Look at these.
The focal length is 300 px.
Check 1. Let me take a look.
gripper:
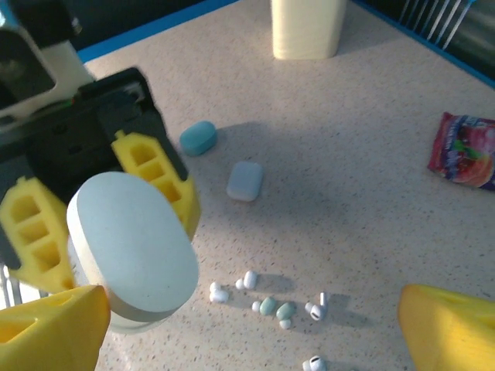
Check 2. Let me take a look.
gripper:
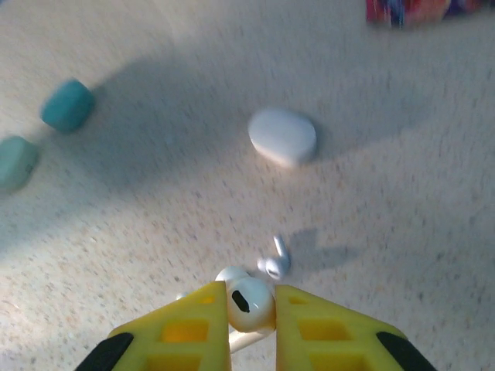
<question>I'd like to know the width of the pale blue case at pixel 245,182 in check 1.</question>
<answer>About 46 millimeters.</answer>
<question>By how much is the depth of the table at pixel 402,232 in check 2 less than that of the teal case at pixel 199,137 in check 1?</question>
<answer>226 millimeters.</answer>
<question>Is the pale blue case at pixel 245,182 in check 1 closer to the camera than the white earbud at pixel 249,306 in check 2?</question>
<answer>No.</answer>
